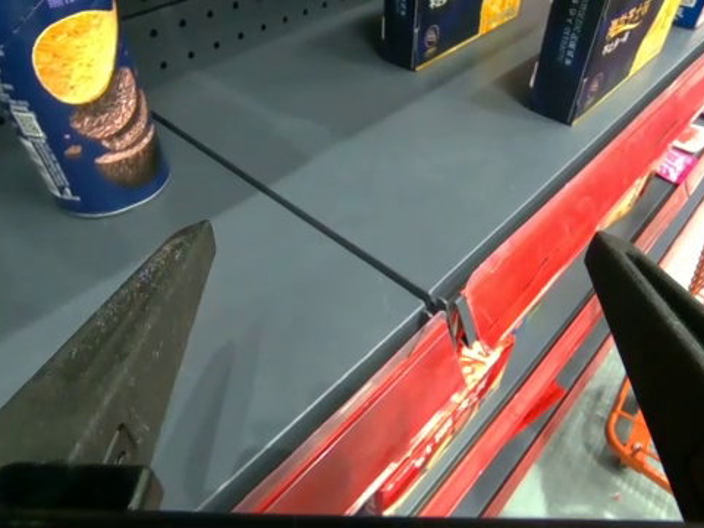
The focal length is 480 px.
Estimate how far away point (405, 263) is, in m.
0.25
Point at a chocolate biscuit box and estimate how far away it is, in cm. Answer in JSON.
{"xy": [605, 34], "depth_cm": 30.6}
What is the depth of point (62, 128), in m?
0.23
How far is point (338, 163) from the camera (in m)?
0.30
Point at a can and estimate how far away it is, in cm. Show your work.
Pixel: (47, 50)
Endpoints: (12, 118), (128, 51)
Size in the image = √((128 − 12)² + (118 − 51)²) = 134 px
True size ≈ 6.3 cm
Depth = focal length × true size ÷ size in the image = 480 × 6.3 ÷ 134 = 22.6 cm
